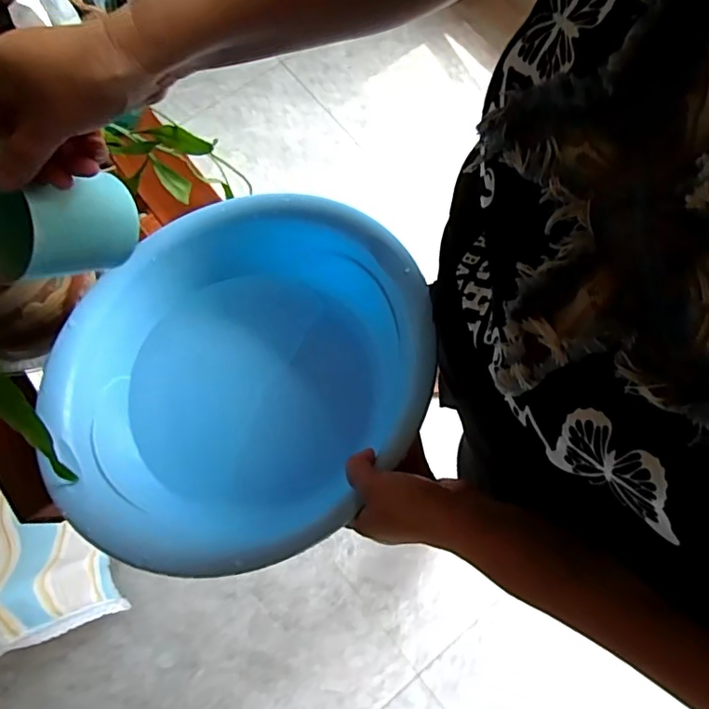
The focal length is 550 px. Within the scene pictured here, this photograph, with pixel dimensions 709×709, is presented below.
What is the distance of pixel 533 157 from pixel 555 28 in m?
0.055

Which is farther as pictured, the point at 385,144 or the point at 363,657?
the point at 385,144

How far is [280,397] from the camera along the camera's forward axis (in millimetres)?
599

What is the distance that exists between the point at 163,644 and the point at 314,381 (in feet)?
3.355

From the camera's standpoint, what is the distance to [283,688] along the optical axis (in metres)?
1.253

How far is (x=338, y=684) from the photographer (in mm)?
1268

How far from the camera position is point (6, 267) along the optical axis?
362mm

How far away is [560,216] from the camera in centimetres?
22.3

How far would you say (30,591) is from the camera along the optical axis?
996 millimetres

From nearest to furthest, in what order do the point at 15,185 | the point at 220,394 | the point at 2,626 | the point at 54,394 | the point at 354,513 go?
the point at 15,185
the point at 354,513
the point at 54,394
the point at 220,394
the point at 2,626

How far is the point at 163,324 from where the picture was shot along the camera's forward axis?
63.2 cm

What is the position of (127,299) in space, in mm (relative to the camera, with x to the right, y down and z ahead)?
(-245, -60, 589)

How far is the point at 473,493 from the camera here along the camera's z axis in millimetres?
402

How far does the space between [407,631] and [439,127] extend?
155.0 centimetres

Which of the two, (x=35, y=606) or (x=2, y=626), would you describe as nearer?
(x=2, y=626)

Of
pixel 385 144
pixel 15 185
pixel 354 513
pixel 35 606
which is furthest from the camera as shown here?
pixel 385 144

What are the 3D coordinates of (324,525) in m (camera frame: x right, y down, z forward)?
(-0.024, 0.138, 0.443)

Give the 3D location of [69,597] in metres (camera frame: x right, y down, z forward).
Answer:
(-0.561, 0.478, 1.076)

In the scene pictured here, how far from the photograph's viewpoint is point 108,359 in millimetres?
594

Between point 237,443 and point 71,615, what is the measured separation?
2.396ft

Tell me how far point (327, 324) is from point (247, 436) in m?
0.152

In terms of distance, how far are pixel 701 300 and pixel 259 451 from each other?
46.6cm

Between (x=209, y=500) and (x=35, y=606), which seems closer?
(x=209, y=500)
